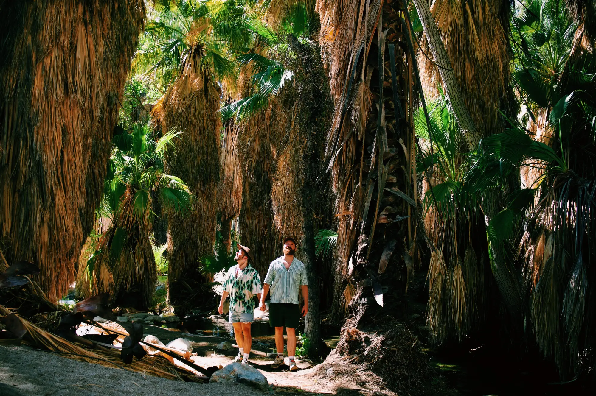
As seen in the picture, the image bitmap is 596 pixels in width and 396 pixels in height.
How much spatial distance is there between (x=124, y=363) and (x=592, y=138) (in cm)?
659

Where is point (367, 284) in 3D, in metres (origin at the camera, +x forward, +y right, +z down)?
(5.20, 0.78, 0.98)

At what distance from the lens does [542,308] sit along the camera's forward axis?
19.3ft

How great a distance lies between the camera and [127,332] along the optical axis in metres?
4.73

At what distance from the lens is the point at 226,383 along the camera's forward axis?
4.27 meters

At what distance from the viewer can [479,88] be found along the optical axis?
316 inches

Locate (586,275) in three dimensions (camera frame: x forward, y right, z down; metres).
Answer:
(5.66, 3.54, 0.95)

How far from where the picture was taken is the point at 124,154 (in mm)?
11953

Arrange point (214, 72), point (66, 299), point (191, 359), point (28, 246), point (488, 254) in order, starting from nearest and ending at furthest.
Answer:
point (28, 246) < point (191, 359) < point (488, 254) < point (214, 72) < point (66, 299)

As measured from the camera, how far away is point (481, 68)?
797 centimetres

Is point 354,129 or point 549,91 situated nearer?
point 354,129

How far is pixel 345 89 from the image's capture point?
535 centimetres

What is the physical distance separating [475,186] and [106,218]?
34.7ft

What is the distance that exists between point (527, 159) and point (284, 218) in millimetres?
4509

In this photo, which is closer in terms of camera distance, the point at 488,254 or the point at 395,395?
the point at 395,395

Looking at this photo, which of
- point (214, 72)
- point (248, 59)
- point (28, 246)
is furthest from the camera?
point (214, 72)

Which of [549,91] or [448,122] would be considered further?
[448,122]

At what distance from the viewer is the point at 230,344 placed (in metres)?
8.62

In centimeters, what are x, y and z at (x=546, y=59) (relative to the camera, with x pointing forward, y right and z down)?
(874, 471, -262)

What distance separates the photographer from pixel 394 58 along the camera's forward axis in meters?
5.15

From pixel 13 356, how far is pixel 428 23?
6452mm

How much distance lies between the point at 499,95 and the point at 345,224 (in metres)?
4.53

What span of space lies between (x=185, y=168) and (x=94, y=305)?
966cm
